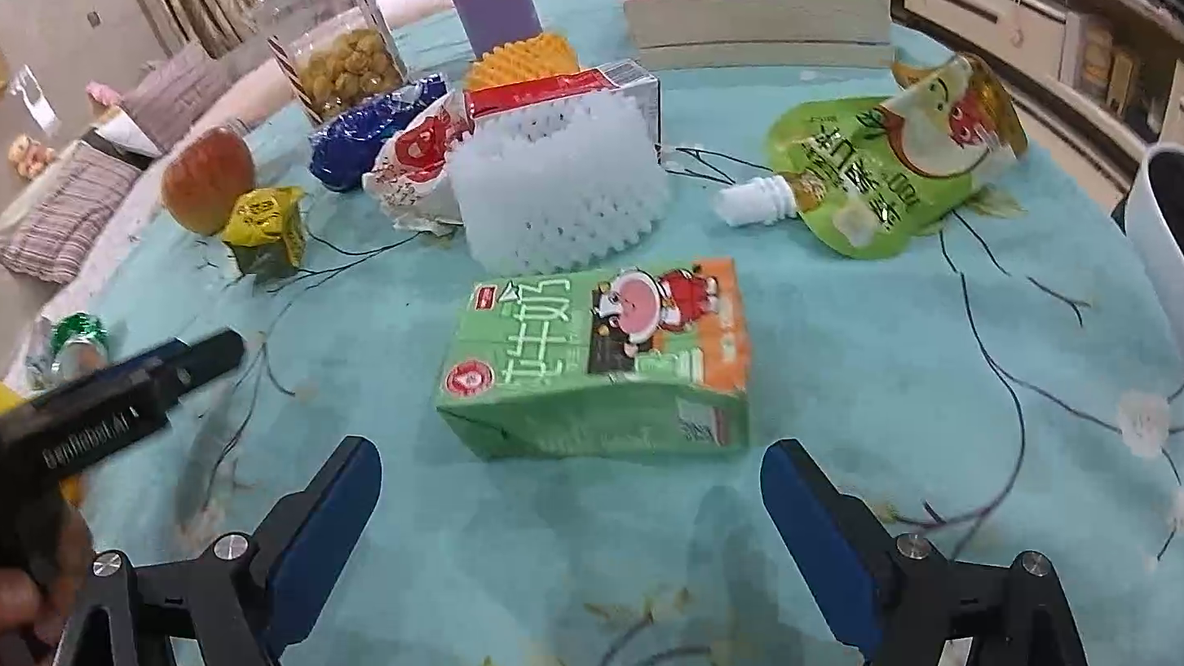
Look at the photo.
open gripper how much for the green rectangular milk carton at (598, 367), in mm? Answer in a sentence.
Measured across, the green rectangular milk carton at (598, 367) comes to 51 mm.
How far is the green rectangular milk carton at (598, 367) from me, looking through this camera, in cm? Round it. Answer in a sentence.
The z-distance from the camera to the green rectangular milk carton at (598, 367) is 12 cm.
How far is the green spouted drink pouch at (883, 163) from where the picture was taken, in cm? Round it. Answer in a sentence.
The green spouted drink pouch at (883, 163) sits 15 cm from the camera.
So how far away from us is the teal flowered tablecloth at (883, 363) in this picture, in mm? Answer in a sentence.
In camera coordinates, the teal flowered tablecloth at (883, 363) has a depth of 126 mm.
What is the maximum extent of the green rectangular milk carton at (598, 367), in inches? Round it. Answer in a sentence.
At its longest, the green rectangular milk carton at (598, 367) measures roughly 3 in.
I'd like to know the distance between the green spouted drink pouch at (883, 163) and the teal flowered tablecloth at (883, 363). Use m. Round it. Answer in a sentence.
Measured in 3D, the distance from the green spouted drink pouch at (883, 163) to the teal flowered tablecloth at (883, 363) is 0.08 m.
